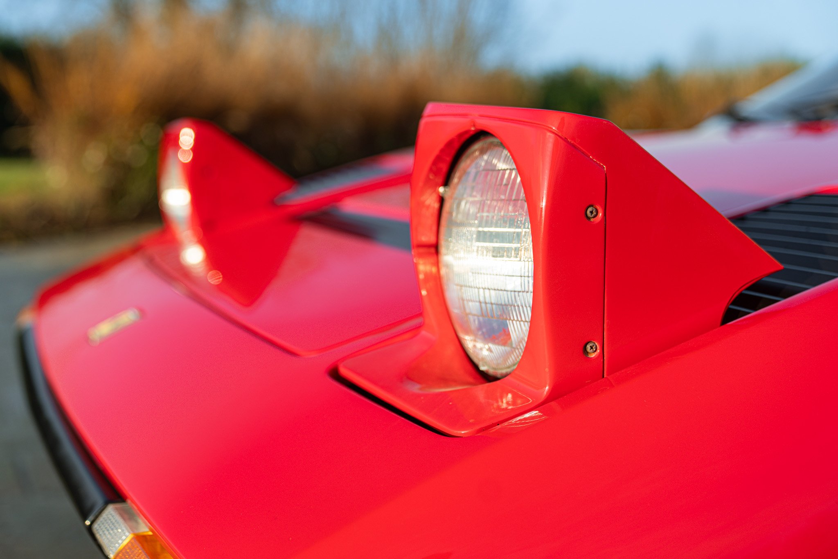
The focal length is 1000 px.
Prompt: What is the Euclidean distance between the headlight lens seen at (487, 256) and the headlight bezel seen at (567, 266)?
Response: 3.2 inches

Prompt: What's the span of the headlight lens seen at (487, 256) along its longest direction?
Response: 7.1 inches

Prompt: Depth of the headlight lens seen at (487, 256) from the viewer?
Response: 29.9 inches

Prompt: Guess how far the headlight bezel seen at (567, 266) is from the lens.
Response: 27.3 inches

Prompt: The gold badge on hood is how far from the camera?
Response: 43.7 inches

